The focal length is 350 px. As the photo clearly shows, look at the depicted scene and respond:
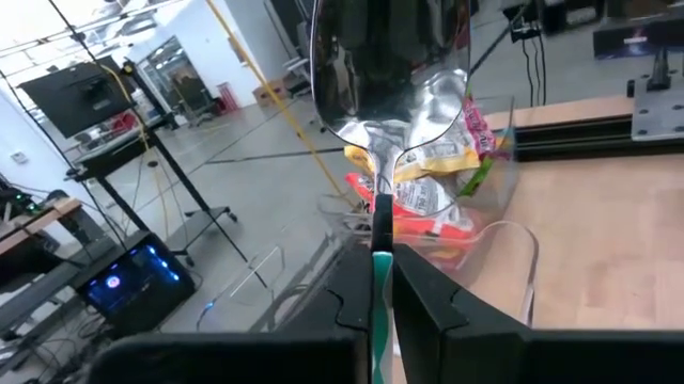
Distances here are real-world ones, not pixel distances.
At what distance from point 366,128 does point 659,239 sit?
339mm

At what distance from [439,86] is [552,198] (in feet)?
1.175

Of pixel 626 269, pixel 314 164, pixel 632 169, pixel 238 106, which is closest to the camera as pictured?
pixel 626 269

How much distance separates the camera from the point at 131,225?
98.10 inches

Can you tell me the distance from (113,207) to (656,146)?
10.019ft

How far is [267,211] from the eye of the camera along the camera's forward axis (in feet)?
9.202

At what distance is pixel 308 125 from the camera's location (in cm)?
440.7

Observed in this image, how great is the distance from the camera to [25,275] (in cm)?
210.3

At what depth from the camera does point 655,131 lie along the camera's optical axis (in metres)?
0.387

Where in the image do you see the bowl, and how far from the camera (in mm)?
(494, 251), 370 mm

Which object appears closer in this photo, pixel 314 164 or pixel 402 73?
pixel 402 73

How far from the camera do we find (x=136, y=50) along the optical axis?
4.760m

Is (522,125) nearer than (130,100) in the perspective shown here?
Yes

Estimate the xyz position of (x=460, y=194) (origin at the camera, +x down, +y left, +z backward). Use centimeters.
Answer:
(-0.1, -12.3, -37.0)

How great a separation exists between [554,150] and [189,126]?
5853 millimetres

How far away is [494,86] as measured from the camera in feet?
9.629

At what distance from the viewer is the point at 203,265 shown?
8.183 ft

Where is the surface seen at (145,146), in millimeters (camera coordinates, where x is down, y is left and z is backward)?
(-343, 1397, -2414)
